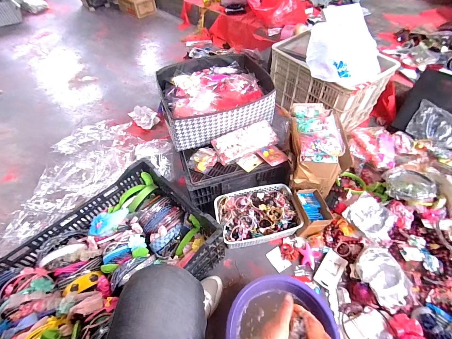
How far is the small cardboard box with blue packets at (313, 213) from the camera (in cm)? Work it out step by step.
Edges: (306, 189), (306, 238)
Actual size ~ 17.5 cm
Size in the image = 238 - 189 = 49 px
Focal length ~ 240 px
Distance from the camera = focal length * actual size / size in the image = 240 * 17.5 / 49 = 85.7 cm
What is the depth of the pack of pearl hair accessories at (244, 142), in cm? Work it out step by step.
Edges: (216, 153), (272, 128)
Actual size ~ 22.6 cm
Size in the image = sqrt((272 - 216)**2 + (153 - 128)**2) = 61 px
Distance from the camera = focal length * actual size / size in the image = 240 * 22.6 / 61 = 88.9 cm
